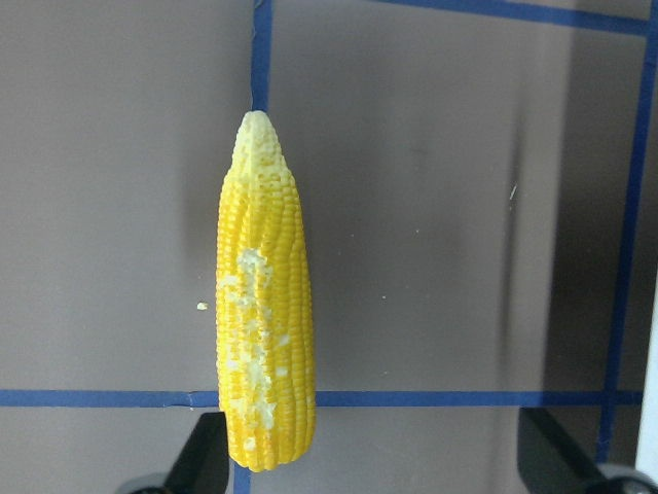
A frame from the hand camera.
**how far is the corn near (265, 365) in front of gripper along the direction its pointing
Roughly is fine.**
0.07 metres

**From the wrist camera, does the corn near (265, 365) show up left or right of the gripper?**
Left

